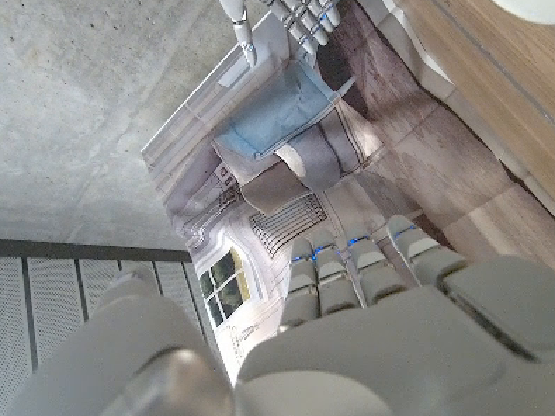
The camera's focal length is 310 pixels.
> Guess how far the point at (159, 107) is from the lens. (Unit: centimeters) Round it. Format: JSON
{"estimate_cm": 118}
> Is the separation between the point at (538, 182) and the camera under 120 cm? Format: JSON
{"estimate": true}
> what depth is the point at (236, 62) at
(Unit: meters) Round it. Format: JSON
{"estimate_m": 0.99}
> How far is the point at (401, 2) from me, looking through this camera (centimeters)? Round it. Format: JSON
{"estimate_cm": 67}
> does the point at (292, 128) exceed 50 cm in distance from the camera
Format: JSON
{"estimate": true}
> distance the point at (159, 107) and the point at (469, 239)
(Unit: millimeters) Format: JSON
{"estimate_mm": 1067}
